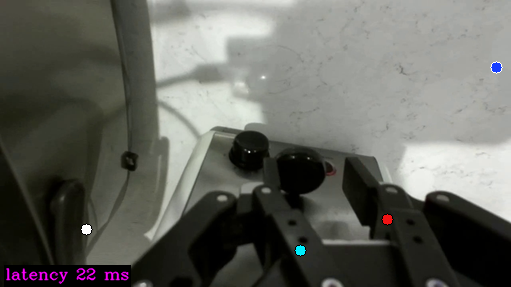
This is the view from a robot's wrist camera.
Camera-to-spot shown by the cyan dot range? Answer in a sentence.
Along the camera's viewing axis, the spot shown by the cyan dot is 8.2 cm out.

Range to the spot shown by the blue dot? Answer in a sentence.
The range from the camera to the spot shown by the blue dot is 20.7 cm.

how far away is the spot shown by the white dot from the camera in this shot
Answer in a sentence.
The distance between the lens and the spot shown by the white dot is 17.6 cm.

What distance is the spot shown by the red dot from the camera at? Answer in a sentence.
The depth of the spot shown by the red dot is 10.2 cm.

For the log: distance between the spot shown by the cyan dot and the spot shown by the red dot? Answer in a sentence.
The vector from the spot shown by the cyan dot to the spot shown by the red dot has a length of 3.9 cm.

